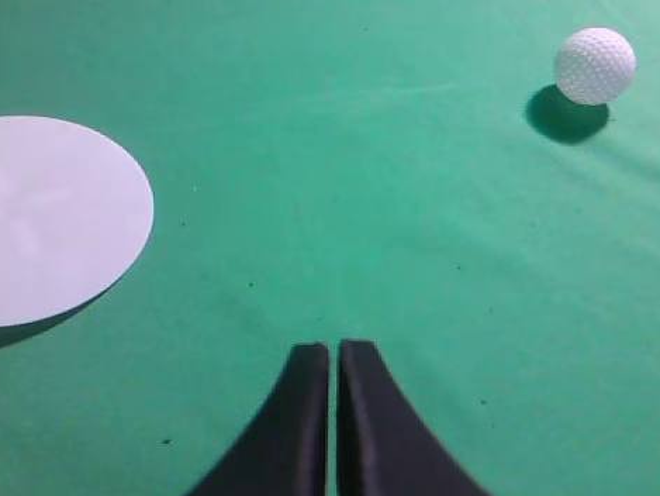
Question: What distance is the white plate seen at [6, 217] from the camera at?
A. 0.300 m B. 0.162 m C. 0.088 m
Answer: A

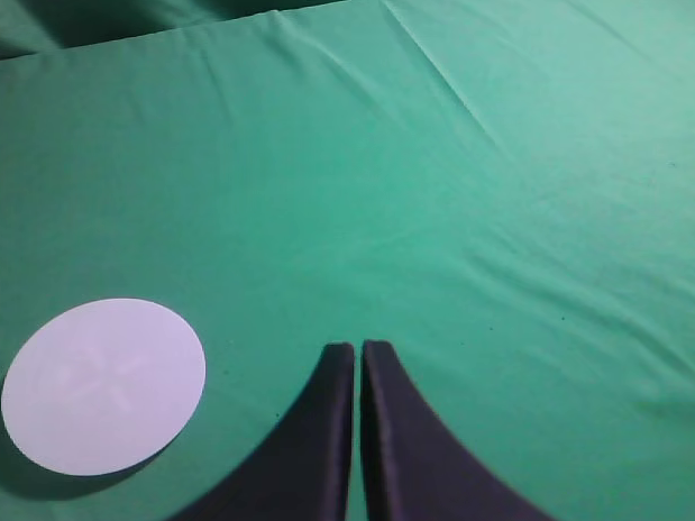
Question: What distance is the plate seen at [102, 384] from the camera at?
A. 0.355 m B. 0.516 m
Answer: A

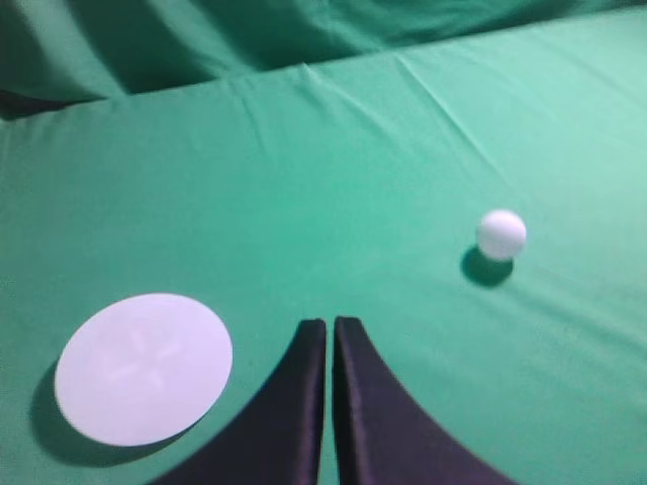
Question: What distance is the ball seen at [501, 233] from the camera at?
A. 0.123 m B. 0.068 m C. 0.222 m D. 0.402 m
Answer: D

